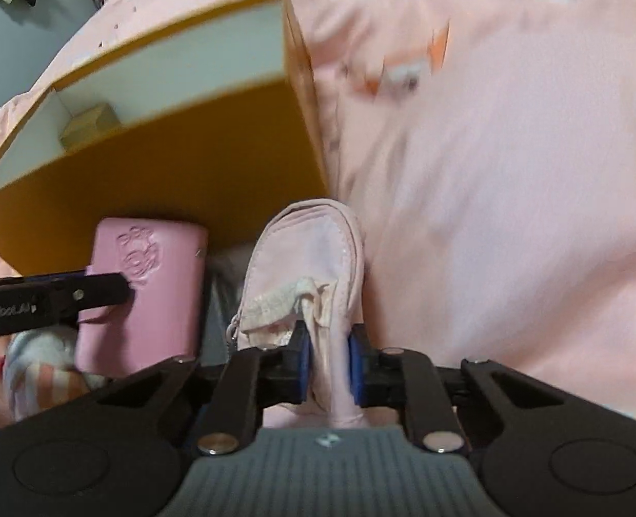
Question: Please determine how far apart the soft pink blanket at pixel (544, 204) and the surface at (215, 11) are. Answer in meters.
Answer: 0.35 metres.

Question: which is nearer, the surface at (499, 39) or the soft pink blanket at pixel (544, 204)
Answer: The soft pink blanket at pixel (544, 204).

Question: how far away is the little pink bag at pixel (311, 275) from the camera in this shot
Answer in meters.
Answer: 0.15 metres.

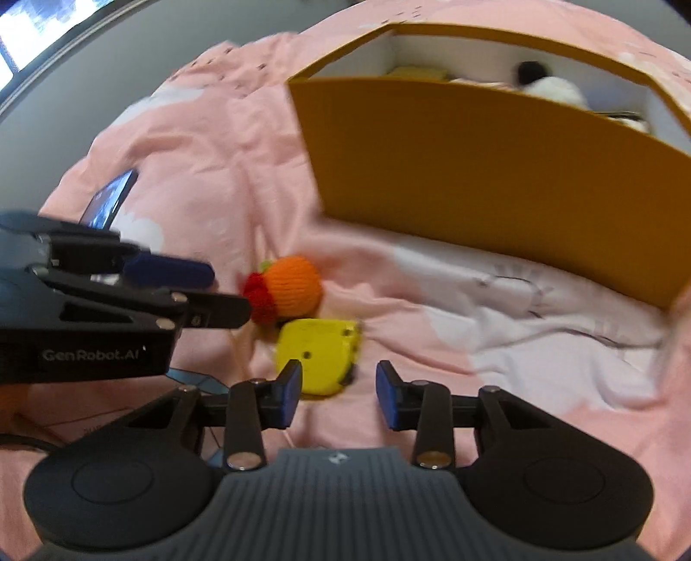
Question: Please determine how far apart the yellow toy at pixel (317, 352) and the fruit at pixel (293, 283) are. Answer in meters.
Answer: 0.05 metres.

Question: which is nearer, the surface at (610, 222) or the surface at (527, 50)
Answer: The surface at (610, 222).

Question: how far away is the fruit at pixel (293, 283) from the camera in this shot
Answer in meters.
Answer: 0.22 metres.

